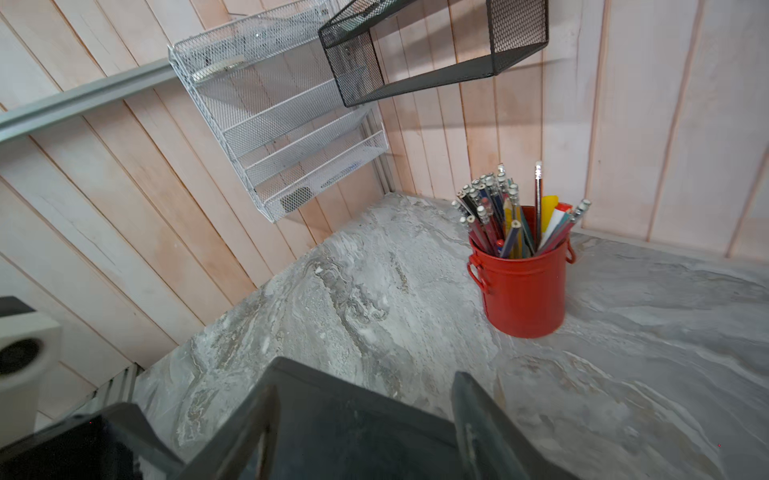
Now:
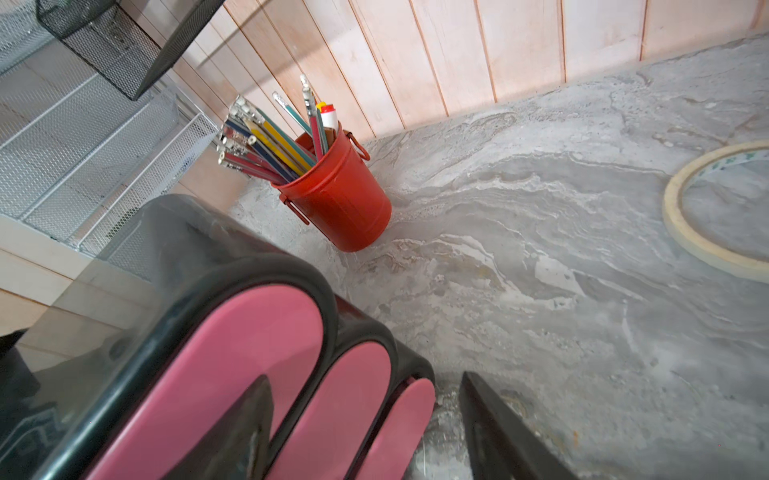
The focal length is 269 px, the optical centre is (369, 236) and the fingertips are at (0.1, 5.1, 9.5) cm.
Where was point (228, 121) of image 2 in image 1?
[490, 190]
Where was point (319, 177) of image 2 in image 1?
[530, 266]
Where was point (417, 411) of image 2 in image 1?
out of view
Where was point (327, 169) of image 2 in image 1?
[540, 264]
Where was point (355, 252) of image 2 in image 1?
[511, 337]
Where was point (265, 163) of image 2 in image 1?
[493, 234]
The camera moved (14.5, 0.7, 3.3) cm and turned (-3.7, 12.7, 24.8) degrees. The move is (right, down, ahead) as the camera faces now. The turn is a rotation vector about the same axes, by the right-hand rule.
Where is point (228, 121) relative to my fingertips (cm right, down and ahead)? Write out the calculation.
In image 1: (490, 190)
Lens distortion: small
Corrected for the turn = (490, 190) rotated by (3.7, -12.7, -24.8) degrees = (395, 143)
Disparity in x = 395 - 228 = 167 px
Pixels from centre = 395 - 369 = 26 px
Depth = (focal length * move right - pixels from centre * move ahead) / disparity = (269 * 14.5 - 26 * 3.3) / 167 = (3900.5 - 85.8) / 167 = 3814.7 / 167 = 22.8 cm
Right of the camera ≈ -11.9 cm
Down from the camera ≈ -9.2 cm
Offset = (right, down, depth) - fingertips = (-11.9, -9.2, 22.8) - (0.1, 5.1, 9.5) = (-12.0, -14.3, 13.3) cm
Would the fingertips close on that exact spot? no
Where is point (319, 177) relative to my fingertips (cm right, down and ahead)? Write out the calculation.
In image 1: (530, 266)
Lens distortion: small
Corrected for the turn = (530, 266) rotated by (3.7, -12.7, -24.8) degrees = (454, 195)
Disparity in x = 454 - 319 = 135 px
Pixels from centre = 454 - 369 = 85 px
Depth = (focal length * move right - pixels from centre * move ahead) / disparity = (269 * 14.5 - 85 * 3.3) / 135 = (3900.5 - 280.5) / 135 = 3620 / 135 = 26.8 cm
Right of the camera ≈ -4.9 cm
Down from the camera ≈ -5.6 cm
Offset = (right, down, depth) - fingertips = (-4.9, -5.6, 26.8) - (0.1, 5.1, 9.5) = (-5.0, -10.7, 17.3) cm
Would the fingertips close on that exact spot? no
